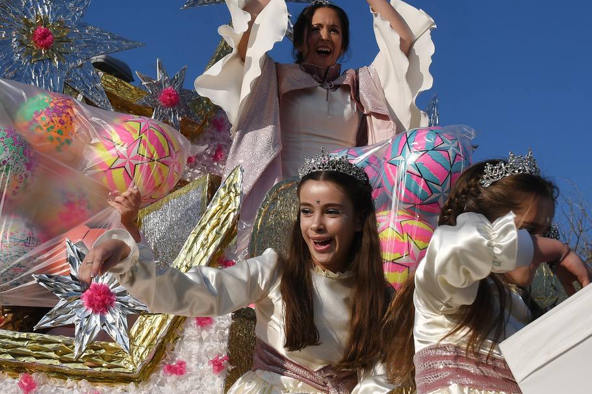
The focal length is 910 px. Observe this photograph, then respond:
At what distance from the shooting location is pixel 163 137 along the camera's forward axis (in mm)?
4452

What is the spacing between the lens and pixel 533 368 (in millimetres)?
2215

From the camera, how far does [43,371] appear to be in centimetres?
319

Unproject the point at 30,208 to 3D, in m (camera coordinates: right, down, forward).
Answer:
(-1.24, 0.05, 4.21)

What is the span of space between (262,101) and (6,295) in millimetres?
1657

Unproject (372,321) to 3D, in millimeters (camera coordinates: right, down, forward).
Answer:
(278, 453, 3346)

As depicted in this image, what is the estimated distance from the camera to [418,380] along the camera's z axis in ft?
9.31

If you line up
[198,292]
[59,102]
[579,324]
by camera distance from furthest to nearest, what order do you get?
[59,102]
[198,292]
[579,324]

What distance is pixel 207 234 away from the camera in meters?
3.44

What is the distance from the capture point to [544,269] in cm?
386

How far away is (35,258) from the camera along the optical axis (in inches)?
162

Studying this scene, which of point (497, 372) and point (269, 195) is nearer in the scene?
point (497, 372)

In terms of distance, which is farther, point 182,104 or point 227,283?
point 182,104

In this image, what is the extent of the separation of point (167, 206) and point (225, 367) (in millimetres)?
1194

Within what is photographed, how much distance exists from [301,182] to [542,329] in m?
1.51

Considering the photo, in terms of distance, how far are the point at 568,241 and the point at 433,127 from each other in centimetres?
181

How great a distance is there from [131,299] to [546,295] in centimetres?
164

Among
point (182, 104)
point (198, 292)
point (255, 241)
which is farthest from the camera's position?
point (182, 104)

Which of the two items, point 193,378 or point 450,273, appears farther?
point 193,378

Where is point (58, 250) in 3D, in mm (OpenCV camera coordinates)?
(-1093, 245, 4169)

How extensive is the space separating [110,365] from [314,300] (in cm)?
78

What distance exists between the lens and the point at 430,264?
2.59 m

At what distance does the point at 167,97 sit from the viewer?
5.19 m
